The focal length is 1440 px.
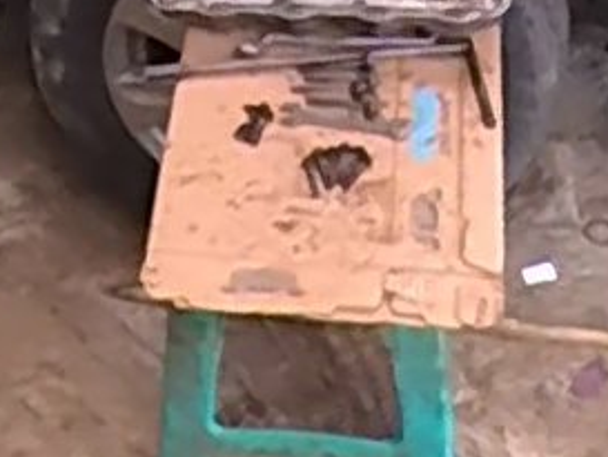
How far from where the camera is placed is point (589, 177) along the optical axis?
5.921ft

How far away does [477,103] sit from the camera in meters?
1.26

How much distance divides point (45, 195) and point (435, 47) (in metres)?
0.65

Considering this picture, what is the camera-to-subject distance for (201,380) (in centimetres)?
139.7

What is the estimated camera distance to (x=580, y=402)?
1.62m

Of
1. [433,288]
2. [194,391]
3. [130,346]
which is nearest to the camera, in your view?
[433,288]

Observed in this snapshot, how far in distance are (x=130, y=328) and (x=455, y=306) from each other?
1.963ft

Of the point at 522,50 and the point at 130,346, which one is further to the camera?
the point at 130,346

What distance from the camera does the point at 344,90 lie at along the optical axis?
50.07 inches

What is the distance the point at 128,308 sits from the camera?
166.8 centimetres

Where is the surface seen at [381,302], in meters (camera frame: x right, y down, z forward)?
(0.063, 0.059, 1.155)

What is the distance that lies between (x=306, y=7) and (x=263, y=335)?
1.645 ft

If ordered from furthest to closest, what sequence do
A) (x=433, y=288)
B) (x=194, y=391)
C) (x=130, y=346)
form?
1. (x=130, y=346)
2. (x=194, y=391)
3. (x=433, y=288)

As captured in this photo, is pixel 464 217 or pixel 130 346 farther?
pixel 130 346

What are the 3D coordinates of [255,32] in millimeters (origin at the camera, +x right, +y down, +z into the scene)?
(-44, -174, 1298)

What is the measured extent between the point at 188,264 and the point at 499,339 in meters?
0.59

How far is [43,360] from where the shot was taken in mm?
1646

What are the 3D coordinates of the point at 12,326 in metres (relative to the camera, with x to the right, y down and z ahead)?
(-0.339, 0.114, 1.667)

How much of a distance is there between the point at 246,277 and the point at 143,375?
52.5 centimetres

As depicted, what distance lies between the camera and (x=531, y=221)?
1688 mm

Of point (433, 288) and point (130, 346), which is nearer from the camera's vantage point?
point (433, 288)

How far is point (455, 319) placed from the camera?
3.766 feet

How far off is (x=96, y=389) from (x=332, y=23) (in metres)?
0.56
